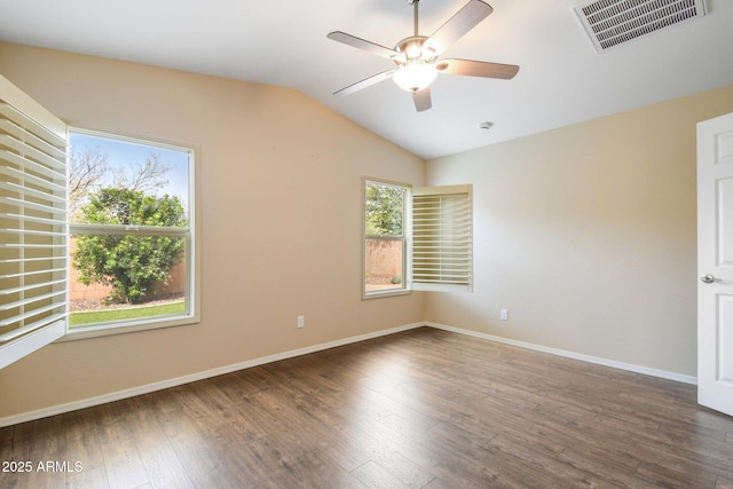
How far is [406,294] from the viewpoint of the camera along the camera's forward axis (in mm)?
4914

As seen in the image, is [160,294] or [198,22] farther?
[160,294]

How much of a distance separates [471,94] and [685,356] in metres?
3.09

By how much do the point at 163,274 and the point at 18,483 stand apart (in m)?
1.59

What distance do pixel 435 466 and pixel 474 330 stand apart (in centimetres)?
289

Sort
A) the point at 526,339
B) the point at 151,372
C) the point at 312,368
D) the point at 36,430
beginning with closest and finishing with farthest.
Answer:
1. the point at 36,430
2. the point at 151,372
3. the point at 312,368
4. the point at 526,339

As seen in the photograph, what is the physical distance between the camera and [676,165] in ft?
10.1

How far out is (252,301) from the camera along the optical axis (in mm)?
3422

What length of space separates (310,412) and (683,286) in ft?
11.3

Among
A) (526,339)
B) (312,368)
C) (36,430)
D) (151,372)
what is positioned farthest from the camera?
(526,339)

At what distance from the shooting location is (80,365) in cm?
257

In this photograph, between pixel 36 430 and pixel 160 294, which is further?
pixel 160 294

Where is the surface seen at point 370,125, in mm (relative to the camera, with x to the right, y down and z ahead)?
(51, -1509, 4266)

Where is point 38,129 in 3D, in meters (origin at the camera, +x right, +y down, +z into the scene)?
(-1.88, -0.66, 1.93)

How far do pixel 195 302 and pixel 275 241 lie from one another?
3.17 feet

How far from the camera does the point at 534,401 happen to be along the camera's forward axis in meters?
2.68

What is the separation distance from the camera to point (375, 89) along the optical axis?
11.2 ft

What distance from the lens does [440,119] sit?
3.85m

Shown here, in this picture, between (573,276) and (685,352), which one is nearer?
(685,352)

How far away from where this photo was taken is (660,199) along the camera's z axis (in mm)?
3166

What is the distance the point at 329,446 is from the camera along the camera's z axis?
6.83 ft

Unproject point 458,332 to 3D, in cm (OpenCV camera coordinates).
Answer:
(129, 124, 473)

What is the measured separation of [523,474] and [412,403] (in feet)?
3.12
